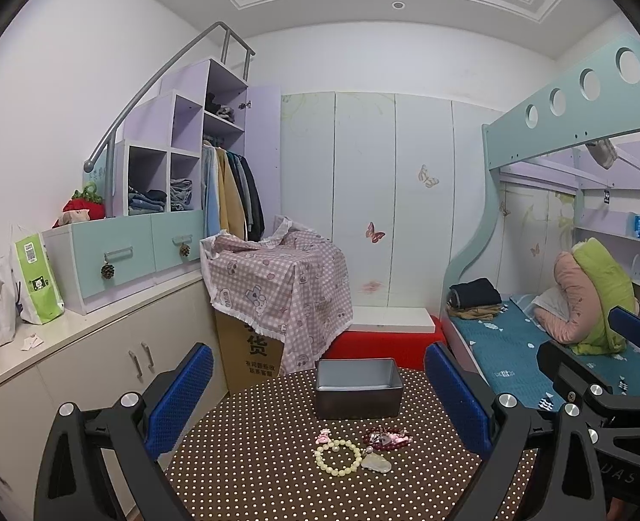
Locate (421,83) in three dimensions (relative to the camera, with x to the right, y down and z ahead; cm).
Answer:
(70.6, -125.2, 146.3)

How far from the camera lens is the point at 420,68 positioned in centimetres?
143.6

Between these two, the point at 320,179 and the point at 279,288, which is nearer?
the point at 279,288

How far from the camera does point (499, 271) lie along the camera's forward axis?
61.80 inches

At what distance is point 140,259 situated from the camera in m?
0.867

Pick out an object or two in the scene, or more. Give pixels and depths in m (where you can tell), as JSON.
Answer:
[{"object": "grey metal box", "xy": [358, 389]}, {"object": "cream bead bracelet", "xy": [338, 456]}, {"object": "pink checked cloth", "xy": [277, 279], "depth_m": 1.050}, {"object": "pale stone pendant", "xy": [376, 464], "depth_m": 0.285}, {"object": "teal mattress", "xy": [534, 352]}, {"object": "round brown polka-dot table", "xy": [256, 477], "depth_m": 0.267}]

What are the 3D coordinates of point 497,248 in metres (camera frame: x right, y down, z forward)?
(1.235, -0.098, 1.548)

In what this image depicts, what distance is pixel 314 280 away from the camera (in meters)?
1.211

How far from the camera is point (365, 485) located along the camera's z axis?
25.4 centimetres

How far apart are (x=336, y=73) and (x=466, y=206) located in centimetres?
130.9

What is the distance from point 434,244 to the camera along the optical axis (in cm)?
165.5

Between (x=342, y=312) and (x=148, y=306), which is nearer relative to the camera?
(x=148, y=306)

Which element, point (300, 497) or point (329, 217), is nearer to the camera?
point (300, 497)

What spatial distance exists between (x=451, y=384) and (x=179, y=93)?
1.423m

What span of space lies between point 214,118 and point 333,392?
4.986 ft

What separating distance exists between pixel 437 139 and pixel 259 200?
1.277m

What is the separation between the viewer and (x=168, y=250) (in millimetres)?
1030

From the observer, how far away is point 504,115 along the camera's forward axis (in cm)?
107.5
